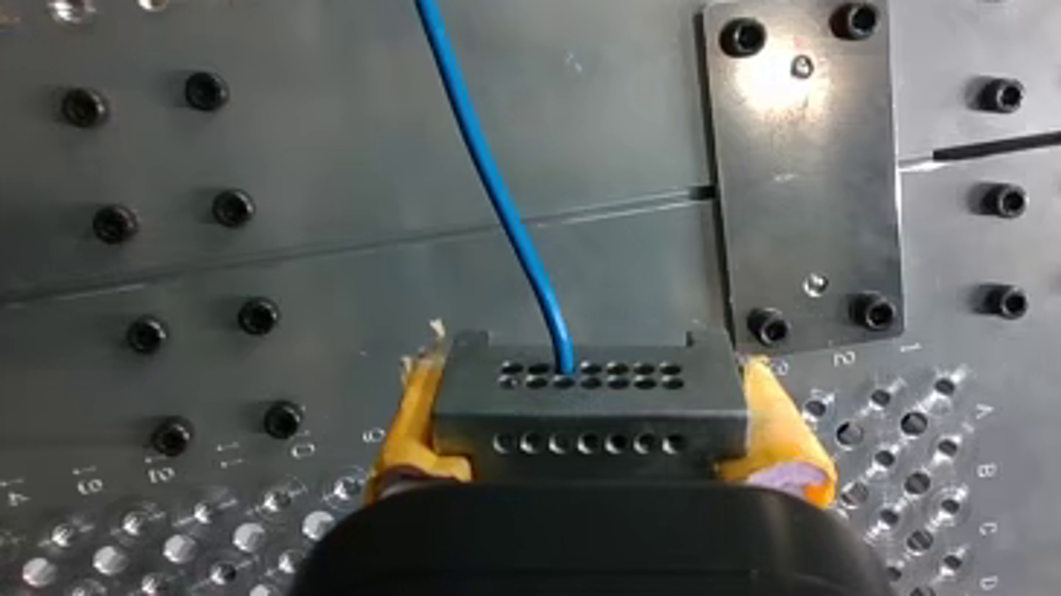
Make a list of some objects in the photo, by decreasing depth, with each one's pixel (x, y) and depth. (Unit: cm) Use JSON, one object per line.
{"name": "black bolt", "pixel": [1007, 303], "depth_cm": 26.1}
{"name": "black bolt", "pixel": [873, 312], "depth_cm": 25.2}
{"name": "black bolt", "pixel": [1004, 199], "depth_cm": 25.2}
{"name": "black bolt", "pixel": [768, 324], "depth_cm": 24.9}
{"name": "black bolt", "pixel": [283, 420], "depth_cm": 24.7}
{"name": "black bolt", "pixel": [175, 434], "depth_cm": 24.3}
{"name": "black bolt", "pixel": [998, 94], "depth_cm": 24.2}
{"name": "black bolt", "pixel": [260, 315], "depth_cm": 24.0}
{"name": "black bolt", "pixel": [146, 335], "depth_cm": 23.8}
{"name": "black bolt", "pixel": [856, 21], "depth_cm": 23.2}
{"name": "black bolt", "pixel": [234, 207], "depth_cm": 23.2}
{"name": "black bolt", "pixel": [114, 225], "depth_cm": 23.0}
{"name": "black bolt", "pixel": [204, 91], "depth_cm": 22.4}
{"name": "black bolt", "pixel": [82, 106], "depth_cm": 22.3}

